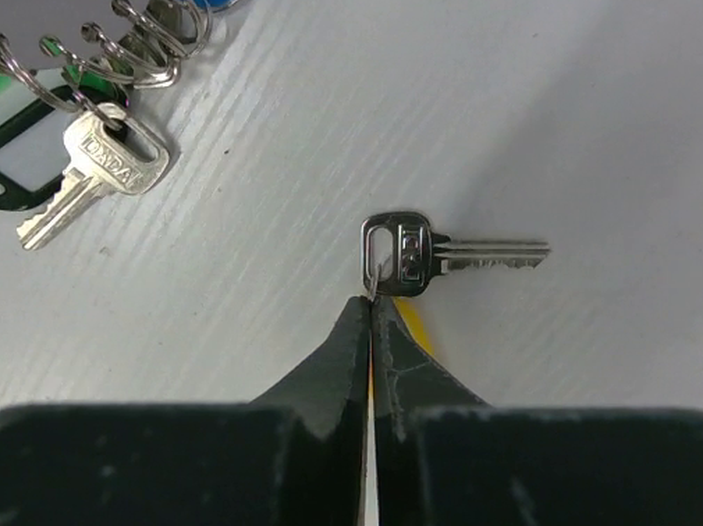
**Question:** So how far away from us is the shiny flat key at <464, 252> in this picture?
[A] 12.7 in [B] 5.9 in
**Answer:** B

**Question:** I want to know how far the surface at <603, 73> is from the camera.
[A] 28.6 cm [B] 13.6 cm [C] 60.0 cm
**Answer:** B

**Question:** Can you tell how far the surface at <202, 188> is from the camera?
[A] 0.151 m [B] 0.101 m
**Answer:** A

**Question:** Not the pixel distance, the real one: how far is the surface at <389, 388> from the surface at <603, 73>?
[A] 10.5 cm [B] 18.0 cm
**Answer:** A

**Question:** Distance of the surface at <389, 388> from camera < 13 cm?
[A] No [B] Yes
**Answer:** B

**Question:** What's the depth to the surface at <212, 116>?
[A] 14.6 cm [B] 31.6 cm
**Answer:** A

